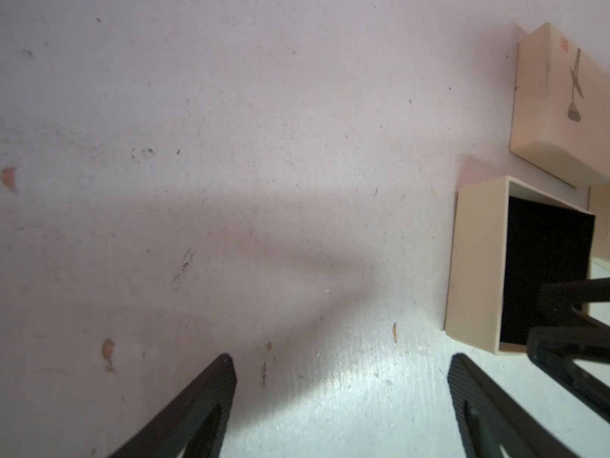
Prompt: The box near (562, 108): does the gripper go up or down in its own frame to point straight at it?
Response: up

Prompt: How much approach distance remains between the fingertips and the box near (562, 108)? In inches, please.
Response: approx. 5.3 in

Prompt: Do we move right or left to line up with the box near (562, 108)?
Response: right

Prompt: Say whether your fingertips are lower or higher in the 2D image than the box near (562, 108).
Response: lower

